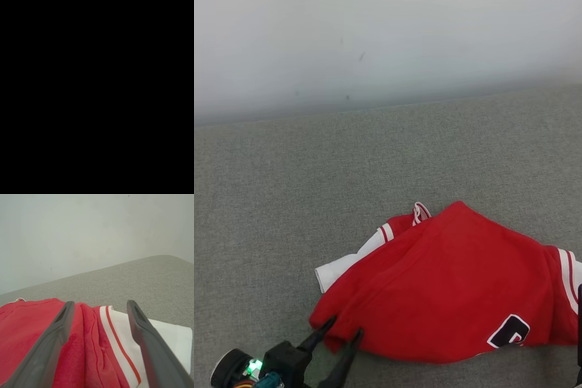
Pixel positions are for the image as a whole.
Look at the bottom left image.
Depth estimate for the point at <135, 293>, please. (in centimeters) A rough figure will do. 27 centimeters.
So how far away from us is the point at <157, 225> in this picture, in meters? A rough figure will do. 0.57 meters.
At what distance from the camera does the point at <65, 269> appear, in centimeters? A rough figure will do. 62 centimeters.
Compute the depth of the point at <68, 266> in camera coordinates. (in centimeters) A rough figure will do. 62 centimeters.
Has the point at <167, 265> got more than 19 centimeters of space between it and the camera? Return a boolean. True
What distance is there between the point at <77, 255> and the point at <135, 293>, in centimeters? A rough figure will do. 40 centimeters.
